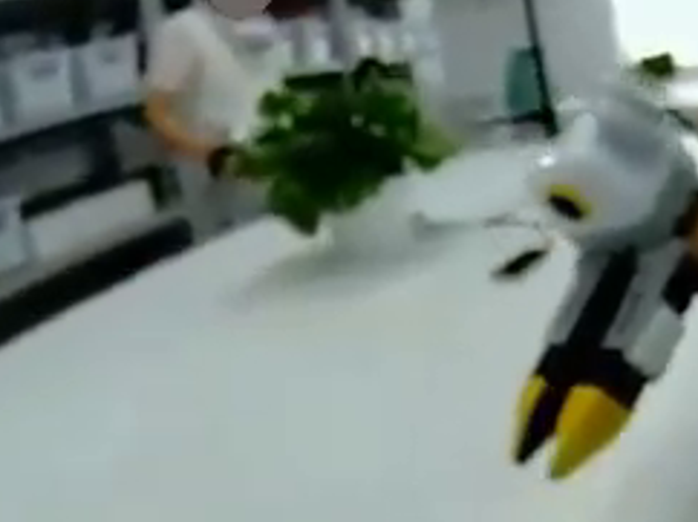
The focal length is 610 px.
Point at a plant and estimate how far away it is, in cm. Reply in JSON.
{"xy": [341, 131], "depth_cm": 89.4}
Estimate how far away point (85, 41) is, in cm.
241.0
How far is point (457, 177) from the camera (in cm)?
155.7
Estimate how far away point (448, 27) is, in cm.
488.5
